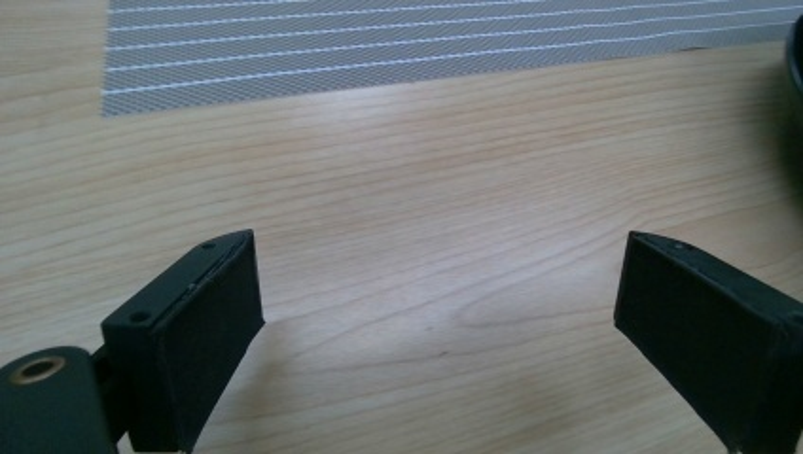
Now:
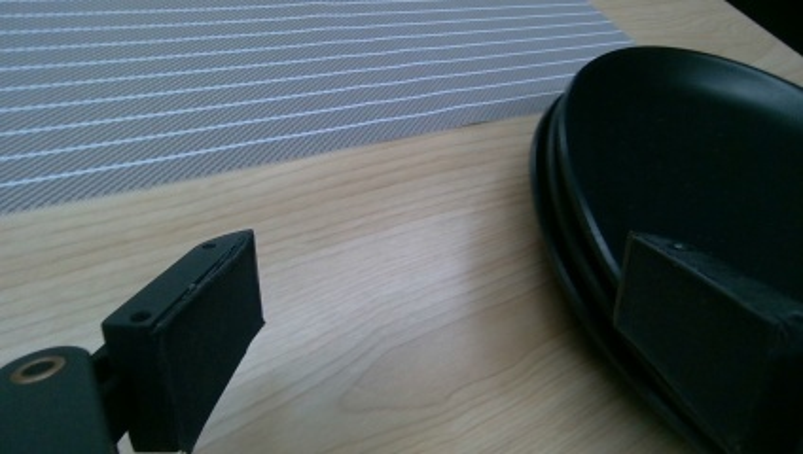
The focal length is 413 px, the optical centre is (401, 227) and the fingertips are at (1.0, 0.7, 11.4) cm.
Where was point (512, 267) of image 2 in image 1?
[758, 177]
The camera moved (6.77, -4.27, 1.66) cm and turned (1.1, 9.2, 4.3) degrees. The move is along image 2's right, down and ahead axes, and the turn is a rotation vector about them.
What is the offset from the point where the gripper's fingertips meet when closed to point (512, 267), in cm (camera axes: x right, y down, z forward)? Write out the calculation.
In image 1: (758, 177)
Lens distortion: small
Corrected for the turn = (758, 177) rotated by (-1.1, -9.2, -4.3) degrees = (651, 169)
Parallax in x = 651 - 512 = 139 px
Pixels from centre = 651 - 401 = 250 px
Depth = (focal length * move right - pixels from centre * move ahead) / parallax = (413 * 6.77 - 250 * 1.66) / 139 = (2796.01 - 415) / 139 = 2381.01 / 139 = 17.1 cm
Right of the camera = (x - centre x) * depth / focal length = (512 - 401) * 17.1 / 413 = 4.6 cm
Down from the camera = (y - centre y) * depth / focal length = (267 - 227) * 17.1 / 413 = 1.7 cm
From the fingertips = (right, down, depth) - fingertips = (4.6, 1.7, 17.1) - (1.0, 0.7, 11.4) = (3.6, 1.0, 5.7) cm
Would closing now pinch that exact spot? no
